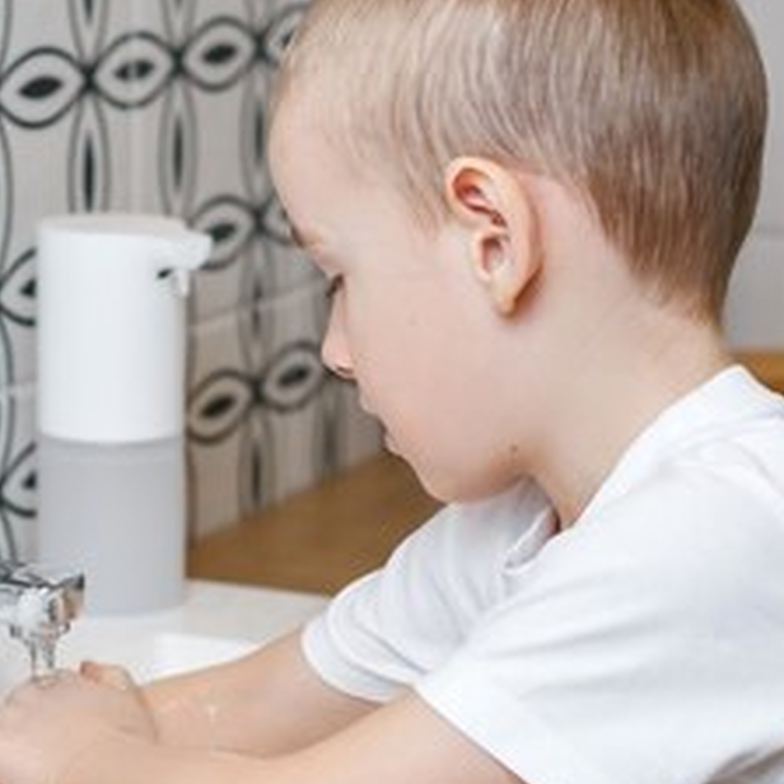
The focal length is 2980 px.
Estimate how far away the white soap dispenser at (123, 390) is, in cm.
160.4
